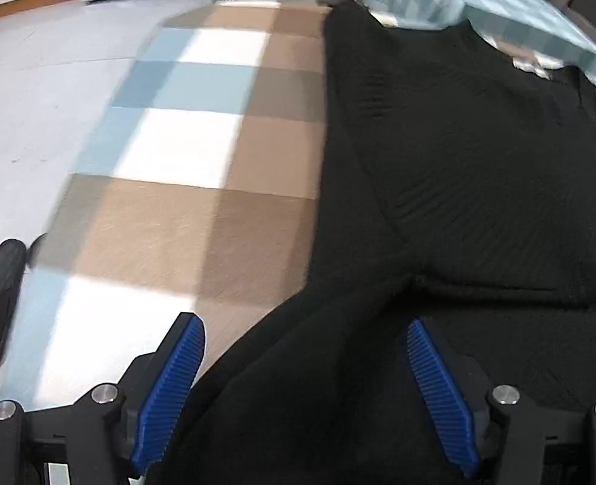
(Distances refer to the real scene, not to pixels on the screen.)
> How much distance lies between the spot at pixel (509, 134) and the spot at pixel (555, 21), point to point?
127.3 centimetres
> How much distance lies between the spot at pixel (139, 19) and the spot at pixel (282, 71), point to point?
166.7 centimetres
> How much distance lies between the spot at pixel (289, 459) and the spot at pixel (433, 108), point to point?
25.1 centimetres
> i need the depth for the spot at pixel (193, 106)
26.4 centimetres
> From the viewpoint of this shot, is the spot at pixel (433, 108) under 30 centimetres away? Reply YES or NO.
YES
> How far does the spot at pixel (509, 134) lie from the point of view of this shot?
25.7 centimetres
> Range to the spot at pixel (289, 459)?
12.8 centimetres
